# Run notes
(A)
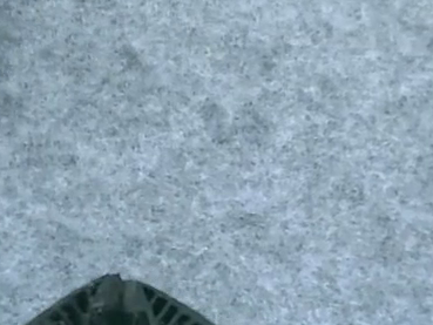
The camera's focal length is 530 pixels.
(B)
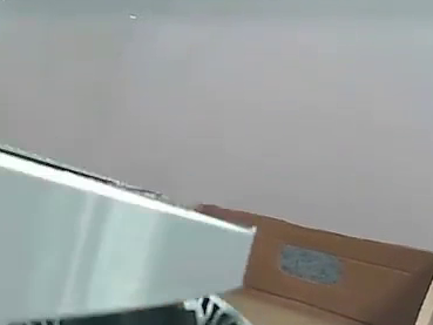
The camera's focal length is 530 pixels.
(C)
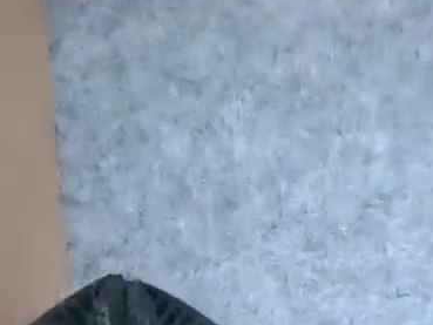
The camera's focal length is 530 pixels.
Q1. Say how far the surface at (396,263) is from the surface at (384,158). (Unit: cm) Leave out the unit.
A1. 3.4

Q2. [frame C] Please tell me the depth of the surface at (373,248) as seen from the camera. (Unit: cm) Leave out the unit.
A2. 17.7

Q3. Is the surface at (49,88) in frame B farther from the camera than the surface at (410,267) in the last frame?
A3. yes

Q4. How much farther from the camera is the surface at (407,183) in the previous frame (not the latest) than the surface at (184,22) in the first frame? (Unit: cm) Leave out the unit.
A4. 31.1

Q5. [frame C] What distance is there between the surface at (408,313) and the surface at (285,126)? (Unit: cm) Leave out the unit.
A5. 7.2

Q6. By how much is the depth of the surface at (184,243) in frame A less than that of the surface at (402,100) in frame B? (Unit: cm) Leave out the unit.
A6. 30.9

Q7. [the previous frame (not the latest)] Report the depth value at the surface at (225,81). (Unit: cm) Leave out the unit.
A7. 52.5

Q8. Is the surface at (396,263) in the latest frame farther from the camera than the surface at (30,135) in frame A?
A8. yes

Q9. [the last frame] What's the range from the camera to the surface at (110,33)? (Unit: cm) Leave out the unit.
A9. 18.2

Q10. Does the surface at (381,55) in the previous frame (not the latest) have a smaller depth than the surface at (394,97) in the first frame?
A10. no

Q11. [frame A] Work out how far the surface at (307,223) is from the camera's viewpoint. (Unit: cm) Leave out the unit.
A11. 14.1

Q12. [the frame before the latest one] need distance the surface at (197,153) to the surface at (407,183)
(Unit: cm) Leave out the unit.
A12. 20.7

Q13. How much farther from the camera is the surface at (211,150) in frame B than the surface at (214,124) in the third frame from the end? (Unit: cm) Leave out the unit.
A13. 40.5

